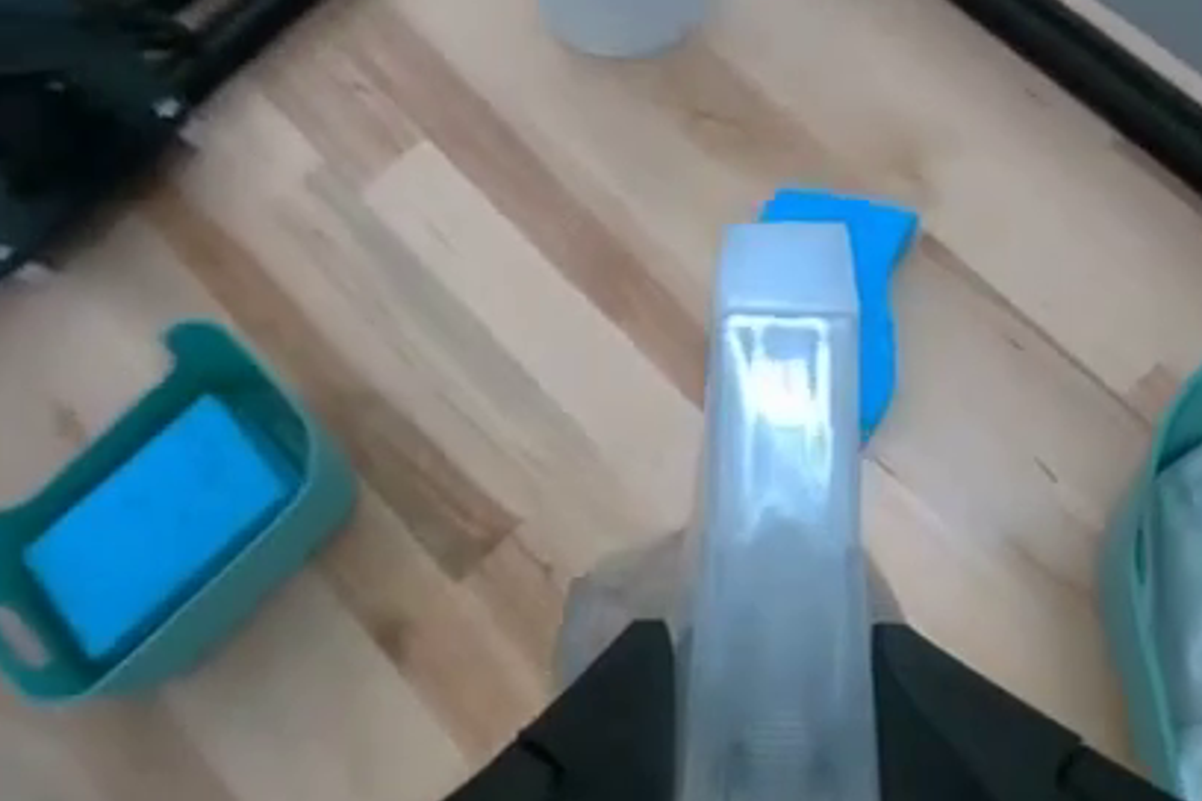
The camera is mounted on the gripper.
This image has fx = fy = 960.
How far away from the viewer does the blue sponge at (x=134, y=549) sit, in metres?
Approx. 0.404 m
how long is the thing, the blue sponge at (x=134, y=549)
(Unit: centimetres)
Approx. 10.6 cm
